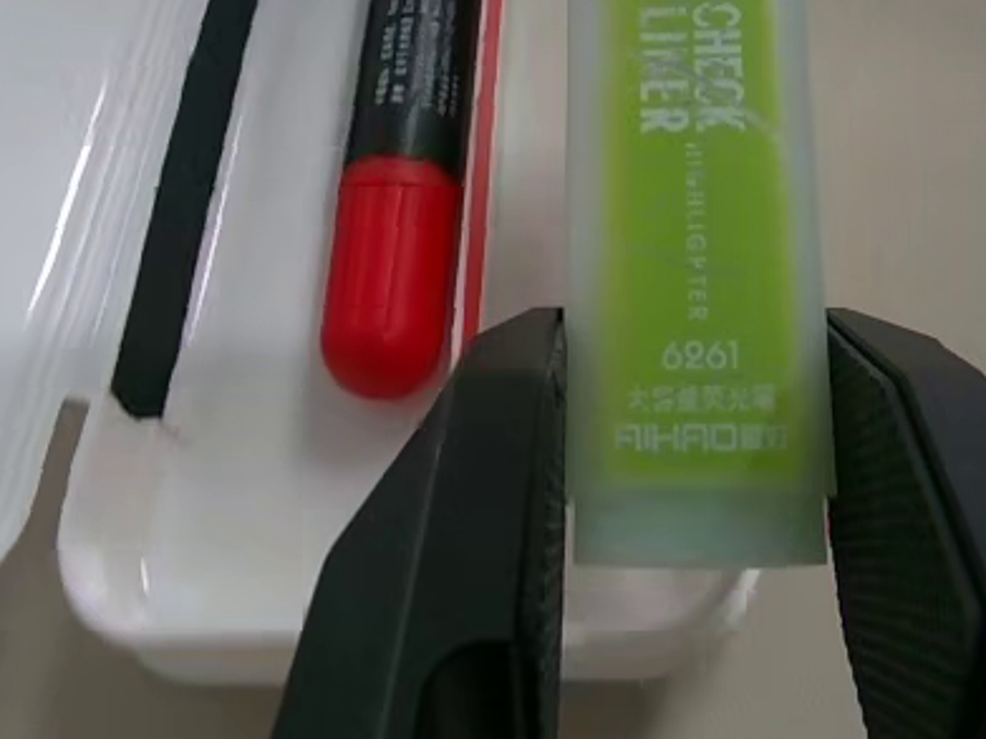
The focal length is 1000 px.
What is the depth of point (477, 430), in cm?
7.7
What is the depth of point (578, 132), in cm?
10.1
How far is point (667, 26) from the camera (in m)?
0.10
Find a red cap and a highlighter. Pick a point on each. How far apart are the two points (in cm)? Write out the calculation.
Red cap: pixel (389, 291), depth ≈ 13.4 cm
Highlighter: pixel (697, 142), depth ≈ 9.7 cm
Difference across the image ≈ 4.2 cm
Depth difference = 13.4 − 9.7 = 3.7 cm
Distance = √(difference across the image² + depth difference²) = √(4.2² + 3.7²) = 5.6 cm
